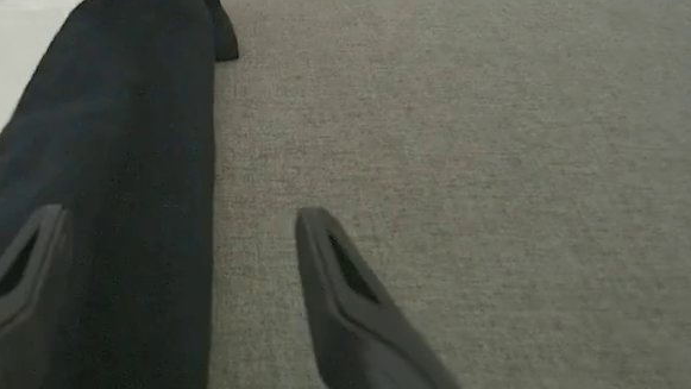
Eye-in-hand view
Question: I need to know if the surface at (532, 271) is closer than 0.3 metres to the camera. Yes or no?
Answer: Yes

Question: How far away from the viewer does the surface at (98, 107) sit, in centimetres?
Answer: It's about 15 centimetres away.

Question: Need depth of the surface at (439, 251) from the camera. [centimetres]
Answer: I'd say 17 centimetres.

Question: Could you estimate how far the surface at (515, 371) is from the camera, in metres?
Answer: The surface at (515, 371) sits about 0.15 metres away.

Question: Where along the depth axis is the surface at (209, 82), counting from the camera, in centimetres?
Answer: I'd say 19 centimetres.

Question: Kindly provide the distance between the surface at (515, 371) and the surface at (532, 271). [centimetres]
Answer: About 3 centimetres, straight-line.

